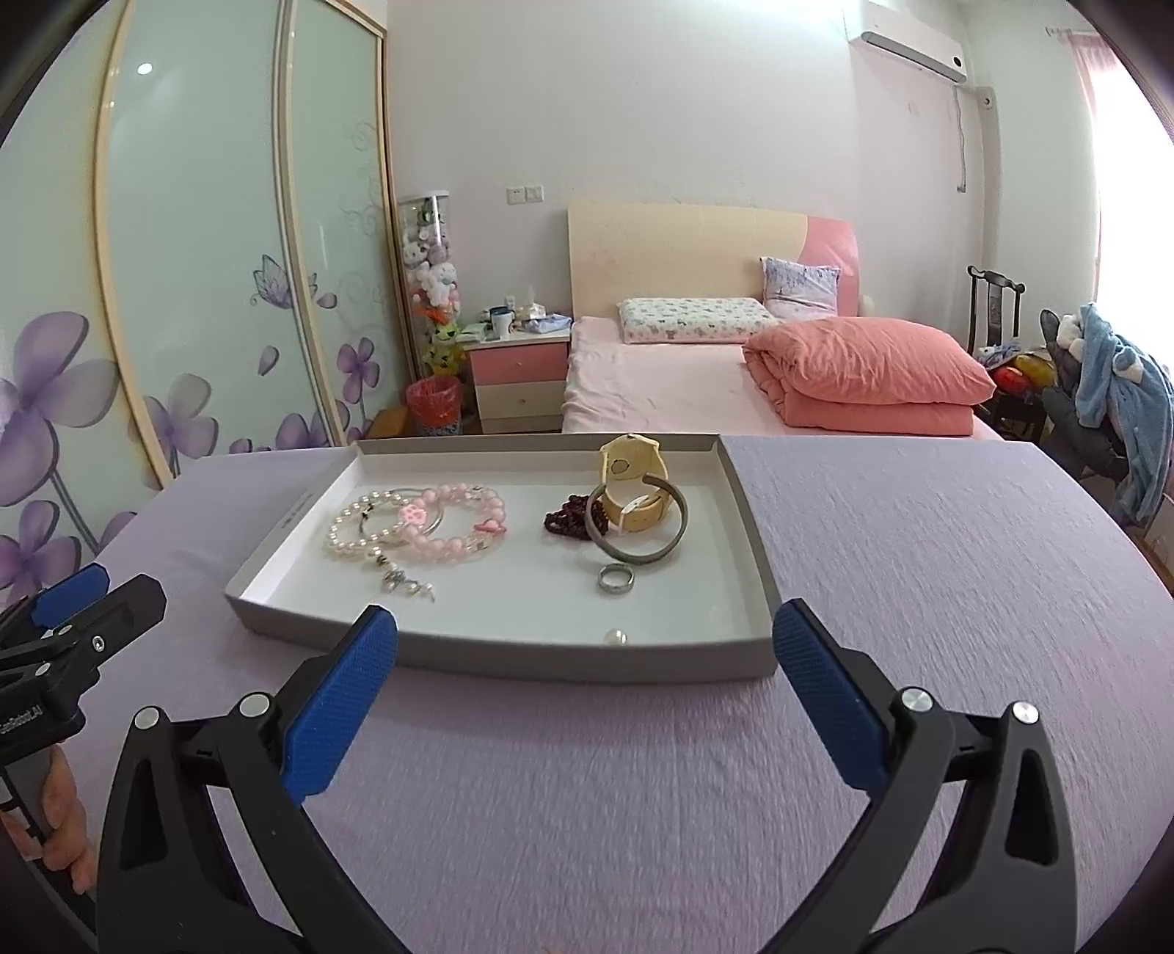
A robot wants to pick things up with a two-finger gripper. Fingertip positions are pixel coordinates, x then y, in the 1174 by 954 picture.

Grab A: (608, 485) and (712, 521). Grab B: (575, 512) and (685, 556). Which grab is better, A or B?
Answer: B

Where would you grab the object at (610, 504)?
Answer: [[575, 527], [699, 539]]

